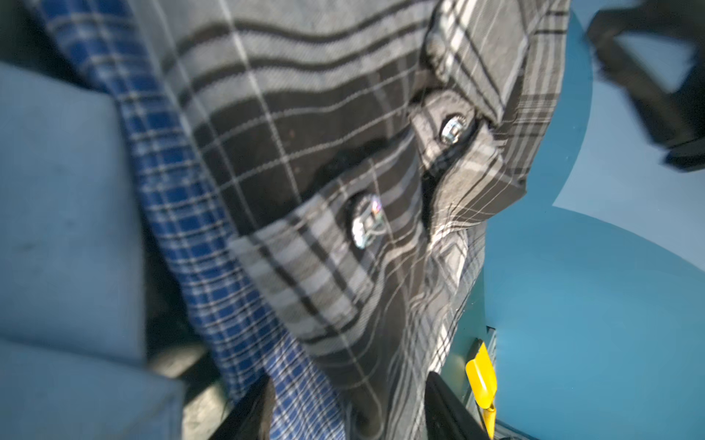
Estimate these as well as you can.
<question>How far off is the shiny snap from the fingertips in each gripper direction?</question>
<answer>42 mm to the right, then 75 mm up, then 42 mm forward</answer>
